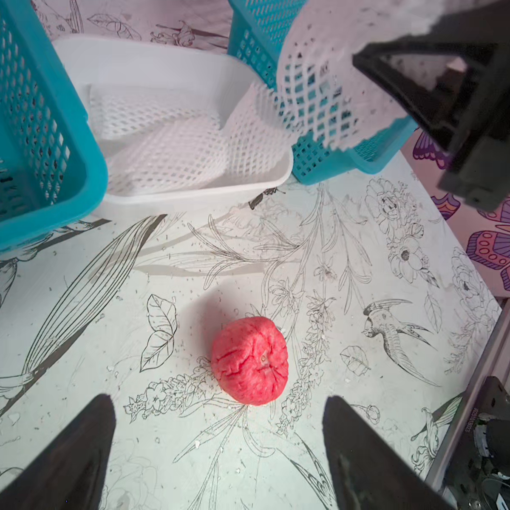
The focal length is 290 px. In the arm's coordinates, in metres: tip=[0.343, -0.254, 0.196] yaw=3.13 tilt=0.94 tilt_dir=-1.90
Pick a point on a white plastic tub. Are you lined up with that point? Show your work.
White plastic tub: at (100, 60)
Spot straight below the gripper: (136, 393)
Error right in the picture ~ -0.075 m
Error up in the picture ~ 0.273 m
Picture right, in the arm's axes = (cos(yaw), sin(yaw)) = (cos(3.13), sin(3.13)) = (-1.000, 0.012)
Picture up, in the arm's axes = (-sin(yaw), cos(yaw)) = (-0.012, -1.000)
Move = error right * picture right + error up * picture up = -0.075 * (-1.000, 0.012) + 0.273 * (-0.012, -1.000) = (0.072, -0.274) m
New position = tip + move = (0.343, -0.254) + (0.072, -0.274) = (0.415, -0.528) m
Distance to move = sqrt(0.072**2 + (-0.274)**2) = 0.283 m
Lined up (within 0.02 m)? 0.283 >= 0.02, so no
